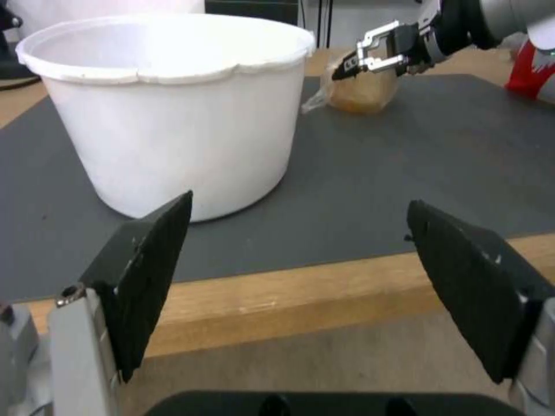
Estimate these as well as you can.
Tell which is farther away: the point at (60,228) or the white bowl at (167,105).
The point at (60,228), I'd say.
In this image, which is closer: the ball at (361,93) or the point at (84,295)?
The point at (84,295) sits closer.
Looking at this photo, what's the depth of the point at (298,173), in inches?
It's 10.8 in away.
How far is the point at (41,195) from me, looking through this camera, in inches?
9.3 in or so.
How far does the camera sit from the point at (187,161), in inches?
About 7.1 in from the camera.
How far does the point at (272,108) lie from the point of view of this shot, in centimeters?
Looks like 19.3 cm.
